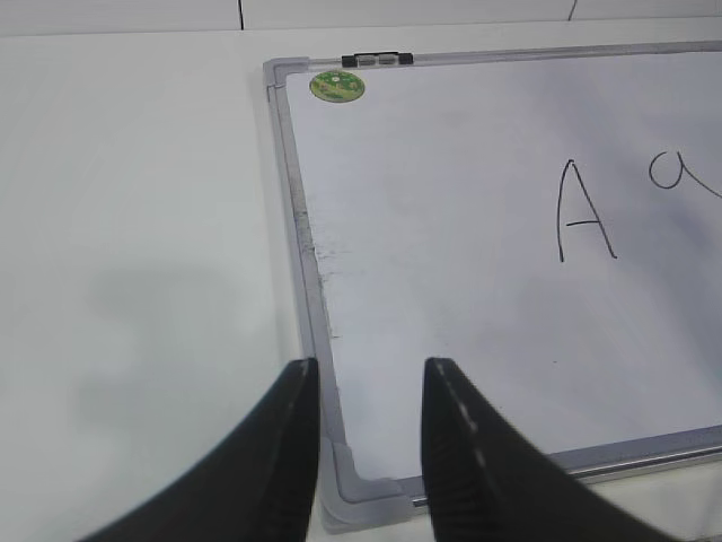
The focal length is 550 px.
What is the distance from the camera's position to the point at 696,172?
0.488 metres

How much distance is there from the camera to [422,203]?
1.460ft

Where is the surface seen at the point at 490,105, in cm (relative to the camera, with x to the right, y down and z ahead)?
(12.3, -14.0, 53.2)

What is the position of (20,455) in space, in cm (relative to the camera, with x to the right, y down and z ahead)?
(-18.8, 11.2, 30.8)

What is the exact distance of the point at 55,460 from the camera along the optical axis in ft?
1.010

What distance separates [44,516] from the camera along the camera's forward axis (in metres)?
0.290

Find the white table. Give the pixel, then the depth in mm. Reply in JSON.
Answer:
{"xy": [137, 226], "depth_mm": 418}

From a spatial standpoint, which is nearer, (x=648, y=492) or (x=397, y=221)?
(x=648, y=492)

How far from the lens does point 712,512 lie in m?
0.313

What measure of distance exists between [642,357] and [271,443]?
350 millimetres

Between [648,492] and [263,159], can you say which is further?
[263,159]

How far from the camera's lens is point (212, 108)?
511 millimetres

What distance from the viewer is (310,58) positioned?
22.68 inches

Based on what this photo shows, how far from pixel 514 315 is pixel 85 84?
438 mm

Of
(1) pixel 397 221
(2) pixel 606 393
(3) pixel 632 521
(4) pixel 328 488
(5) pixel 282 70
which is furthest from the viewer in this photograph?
(5) pixel 282 70

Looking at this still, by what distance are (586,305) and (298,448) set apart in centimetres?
34.6

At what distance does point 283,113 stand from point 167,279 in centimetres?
19.8

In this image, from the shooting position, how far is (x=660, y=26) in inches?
26.11
